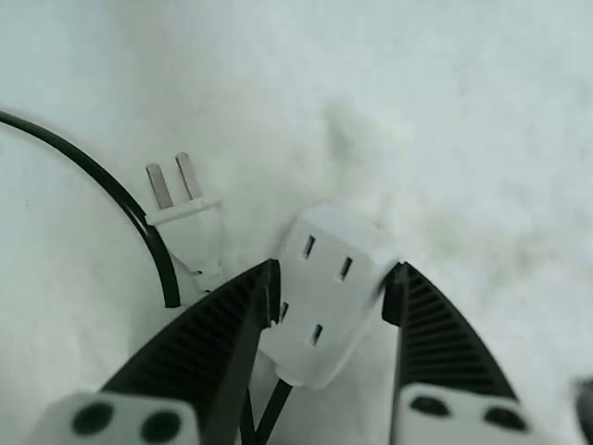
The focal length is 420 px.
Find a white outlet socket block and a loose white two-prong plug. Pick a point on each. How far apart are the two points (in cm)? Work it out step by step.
White outlet socket block: pixel (329, 288), depth ≈ 13.6 cm
Loose white two-prong plug: pixel (182, 213), depth ≈ 15.4 cm
Gap in the image plane ≈ 5.7 cm
Depth gap = 15.4 - 13.6 = 1.8 cm
Straight-line distance = √(gap in the image plane² + depth gap²) = √(5.7² + 1.8²) = 6.0 cm
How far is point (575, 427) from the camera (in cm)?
12.6
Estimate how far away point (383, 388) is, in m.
0.147
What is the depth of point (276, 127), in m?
0.140
